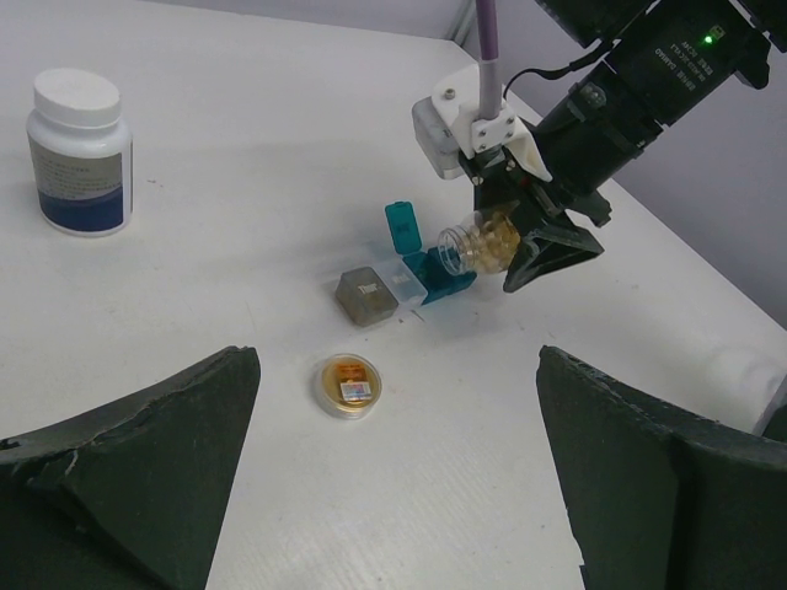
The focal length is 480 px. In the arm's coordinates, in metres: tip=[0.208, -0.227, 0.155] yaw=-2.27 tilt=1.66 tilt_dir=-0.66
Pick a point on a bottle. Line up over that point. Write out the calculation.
Bottle: at (78, 129)
Going straight down, the gripper lands at: (289, 516)
Offset right in the image ≈ -0.158 m
Offset up in the image ≈ 0.144 m
Image right, in the arm's axes = (cos(yaw), sin(yaw)) = (cos(-2.27), sin(-2.27)) = (-0.644, -0.765)
Image up, in the arm's axes = (-sin(yaw), cos(yaw)) = (0.765, -0.644)
Move = offset right × image right + offset up × image up = -0.158 × (-0.644, -0.765) + 0.144 × (0.765, -0.644) = (0.212, 0.028) m
New position = tip + move = (0.208, -0.227) + (0.212, 0.028) = (0.420, -0.199) m
Length of the move = √(0.212² + 0.028²) = 0.214 m
Lined up before moving (within 0.02 m)? 0.214 ≥ 0.02, so no
